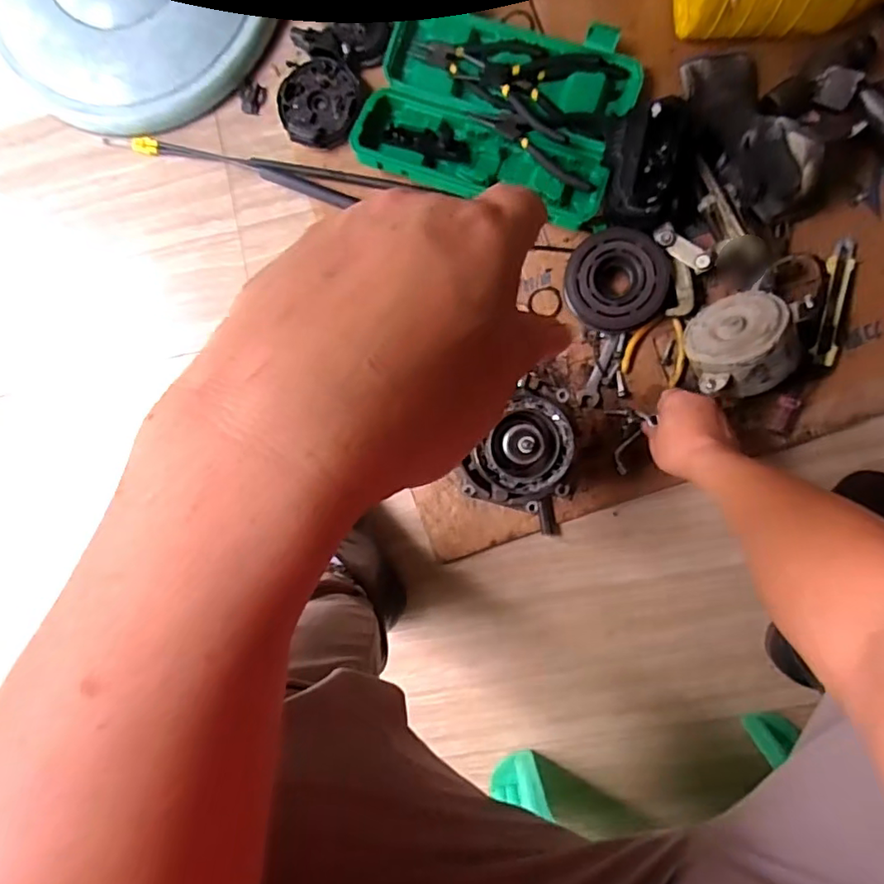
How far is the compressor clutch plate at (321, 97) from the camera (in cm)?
67.7
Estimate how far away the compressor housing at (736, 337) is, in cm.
58.8
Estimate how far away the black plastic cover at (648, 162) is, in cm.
60.8
